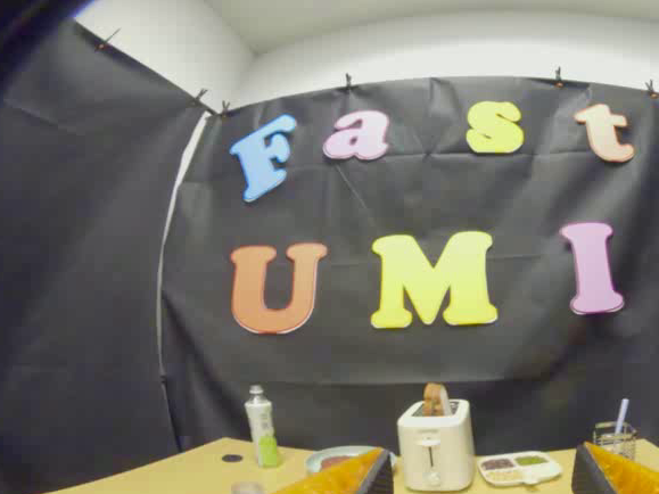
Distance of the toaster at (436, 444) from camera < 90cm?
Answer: yes
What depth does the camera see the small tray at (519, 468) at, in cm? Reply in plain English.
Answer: Relative to the camera, the small tray at (519, 468) sits at a depth of 49.3cm.
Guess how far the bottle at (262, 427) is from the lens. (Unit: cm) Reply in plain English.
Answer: The bottle at (262, 427) is at a depth of 69.5cm.
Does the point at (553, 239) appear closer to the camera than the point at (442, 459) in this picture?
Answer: no
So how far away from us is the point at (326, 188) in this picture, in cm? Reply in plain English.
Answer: The camera is separated from the point at (326, 188) by 117.7cm.
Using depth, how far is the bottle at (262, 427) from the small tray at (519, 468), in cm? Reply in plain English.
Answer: The distance from the bottle at (262, 427) to the small tray at (519, 468) is 53.9cm.
